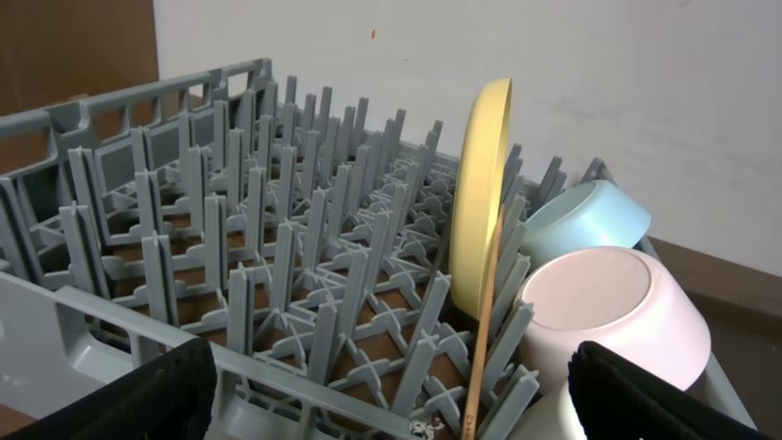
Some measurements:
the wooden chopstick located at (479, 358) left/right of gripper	right
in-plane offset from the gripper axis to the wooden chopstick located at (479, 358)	6 cm right and 12 cm down
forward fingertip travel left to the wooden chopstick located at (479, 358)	12 cm
